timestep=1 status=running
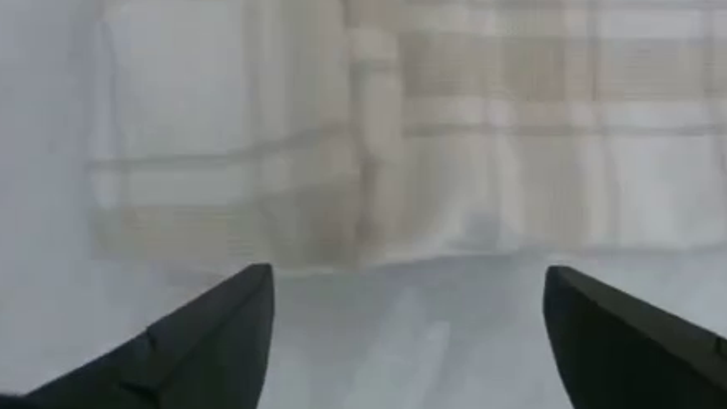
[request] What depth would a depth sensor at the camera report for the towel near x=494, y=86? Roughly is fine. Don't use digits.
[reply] one hundred fifty-six millimetres
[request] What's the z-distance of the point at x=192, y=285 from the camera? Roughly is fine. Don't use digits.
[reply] one hundred sixty-three millimetres
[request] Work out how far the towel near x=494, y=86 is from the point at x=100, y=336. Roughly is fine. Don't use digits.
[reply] one hundred forty millimetres
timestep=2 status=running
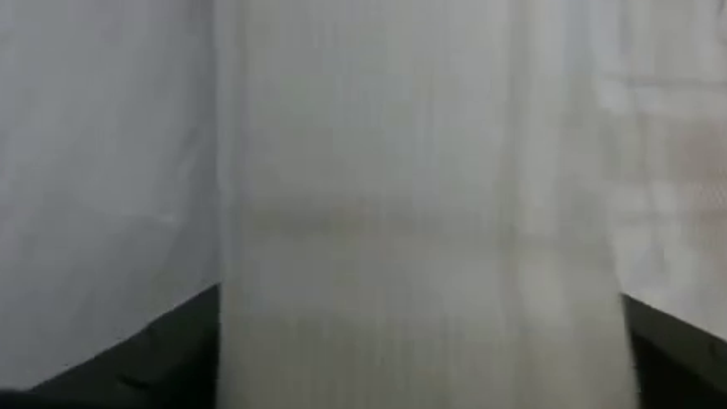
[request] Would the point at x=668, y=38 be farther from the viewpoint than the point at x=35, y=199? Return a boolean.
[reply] true
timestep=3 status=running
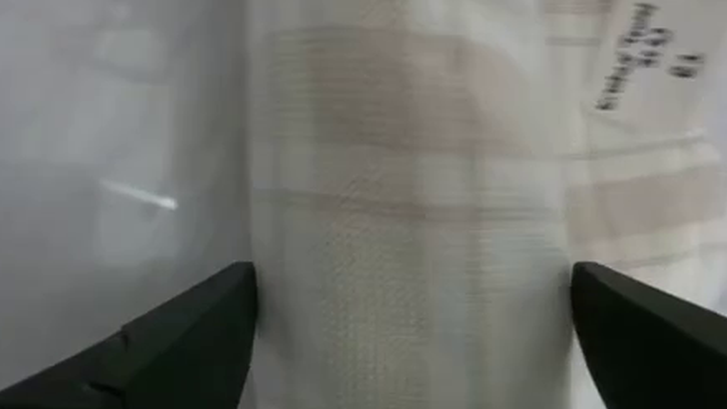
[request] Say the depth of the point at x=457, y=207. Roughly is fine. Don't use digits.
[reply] ninety-six millimetres
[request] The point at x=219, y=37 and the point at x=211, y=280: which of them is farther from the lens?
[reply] the point at x=219, y=37
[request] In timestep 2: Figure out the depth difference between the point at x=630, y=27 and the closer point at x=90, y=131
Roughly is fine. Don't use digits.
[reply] thirty-nine millimetres
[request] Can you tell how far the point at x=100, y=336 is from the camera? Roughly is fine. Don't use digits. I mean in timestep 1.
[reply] one hundred sixty-three millimetres
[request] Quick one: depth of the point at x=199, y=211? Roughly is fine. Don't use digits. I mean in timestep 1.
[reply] one hundred fifty-one millimetres
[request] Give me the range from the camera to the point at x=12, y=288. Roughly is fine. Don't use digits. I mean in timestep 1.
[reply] one hundred sixty-two millimetres
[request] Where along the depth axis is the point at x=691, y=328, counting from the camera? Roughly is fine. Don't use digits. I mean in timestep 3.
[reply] seventy-seven millimetres
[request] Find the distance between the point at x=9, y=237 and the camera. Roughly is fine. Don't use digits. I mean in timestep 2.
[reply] one hundred millimetres
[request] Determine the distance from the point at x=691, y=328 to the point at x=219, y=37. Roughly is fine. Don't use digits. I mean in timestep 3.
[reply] one hundred nine millimetres
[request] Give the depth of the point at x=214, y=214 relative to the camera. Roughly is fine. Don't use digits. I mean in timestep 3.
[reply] one hundred twenty-three millimetres
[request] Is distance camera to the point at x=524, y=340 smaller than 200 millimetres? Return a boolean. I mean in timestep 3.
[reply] true
